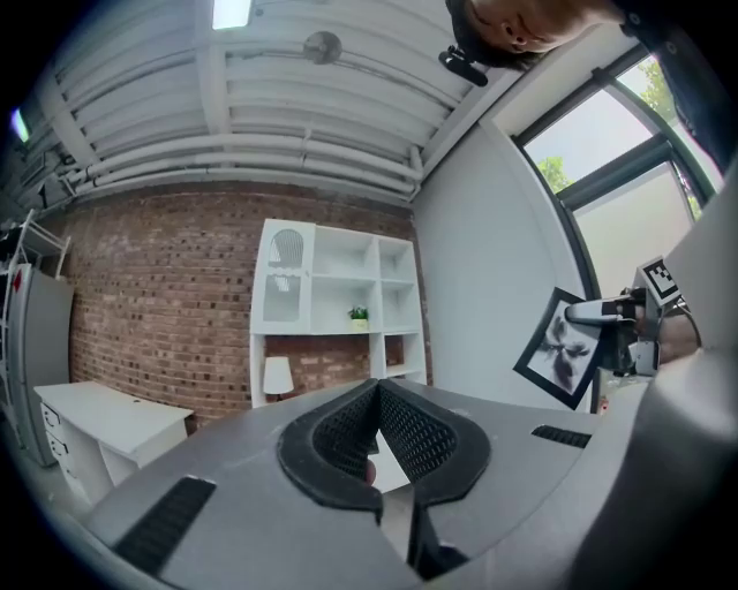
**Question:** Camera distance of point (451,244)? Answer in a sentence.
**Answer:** I'd estimate 1.35 meters.

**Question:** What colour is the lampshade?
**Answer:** The lampshade is white.

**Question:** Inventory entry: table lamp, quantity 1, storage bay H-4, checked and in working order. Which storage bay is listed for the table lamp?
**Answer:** The table lamp is listed in storage bay H-4.

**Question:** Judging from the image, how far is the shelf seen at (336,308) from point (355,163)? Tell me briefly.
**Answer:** Roughly 1.24 meters.

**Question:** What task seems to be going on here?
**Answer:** Someone seems to be using grippers to move or place a framed picture.

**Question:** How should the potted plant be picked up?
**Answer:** Grip it gently by the pot rather than the leaves, and keep it upright.

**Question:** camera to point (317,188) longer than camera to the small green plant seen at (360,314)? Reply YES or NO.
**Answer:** YES.

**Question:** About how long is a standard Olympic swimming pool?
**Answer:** A standard Olympic swimming pool is 50 metres long.

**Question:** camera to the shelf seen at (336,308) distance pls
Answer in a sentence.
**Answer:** The shelf seen at (336,308) sits about 1.20 meters away.

